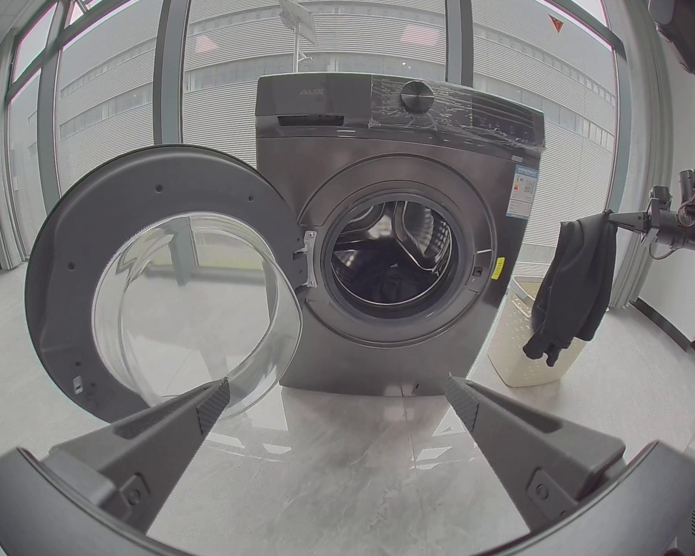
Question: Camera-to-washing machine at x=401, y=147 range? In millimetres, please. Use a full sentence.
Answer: The camera sees the washing machine at x=401, y=147 at a depth of 369 millimetres.

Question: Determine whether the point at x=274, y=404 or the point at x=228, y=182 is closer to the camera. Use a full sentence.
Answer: Measured from the camera, the closer of the point at x=274, y=404 and the point at x=228, y=182 is the point at x=228, y=182.

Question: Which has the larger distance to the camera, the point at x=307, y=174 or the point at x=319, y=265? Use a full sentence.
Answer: When the point at x=307, y=174 and the point at x=319, y=265 are compared by camera distance, the farther is the point at x=319, y=265.

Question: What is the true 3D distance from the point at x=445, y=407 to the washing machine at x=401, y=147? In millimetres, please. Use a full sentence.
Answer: The direct distance between the point at x=445, y=407 and the washing machine at x=401, y=147 works out to 736 millimetres.

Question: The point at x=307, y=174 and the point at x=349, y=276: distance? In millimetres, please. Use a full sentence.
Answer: The distance of the point at x=307, y=174 from the point at x=349, y=276 is about 268 millimetres.

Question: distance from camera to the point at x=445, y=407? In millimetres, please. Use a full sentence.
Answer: In camera coordinates, the point at x=445, y=407 has a depth of 660 millimetres.

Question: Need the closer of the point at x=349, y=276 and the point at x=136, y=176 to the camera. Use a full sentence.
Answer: In the comparison between the point at x=349, y=276 and the point at x=136, y=176, the closer to the camera is the point at x=136, y=176.

